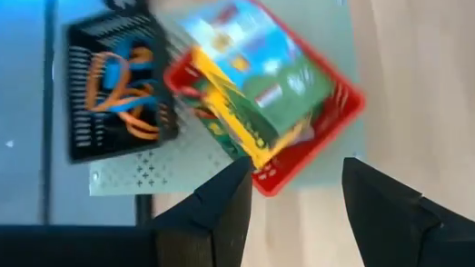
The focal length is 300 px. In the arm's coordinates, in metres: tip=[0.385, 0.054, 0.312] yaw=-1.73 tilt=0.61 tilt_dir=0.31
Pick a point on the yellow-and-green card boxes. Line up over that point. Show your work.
Yellow-and-green card boxes: pixel (265, 88)
Spot straight below the gripper: (345, 172)
Offset right in the picture ≈ -0.045 m
Offset up in the picture ≈ 0.064 m
Picture right, in the arm's axes = (cos(yaw), sin(yaw)) = (cos(-1.73), sin(-1.73)) = (-0.159, -0.987)
Picture up, in the arm's axes = (-sin(yaw), cos(yaw)) = (0.987, -0.159)
Move = offset right · picture right + offset up · picture up = -0.045 · (-0.159, -0.987) + 0.064 · (0.987, -0.159) = (0.070, 0.034) m
Goal = tip + move = (0.385, 0.054) + (0.070, 0.034) = (0.455, 0.088) m
Length of the move = √(0.070² + 0.034²) = 0.078 m
Lined up already (within 0.02 m)? 0.078 ≥ 0.02, so no
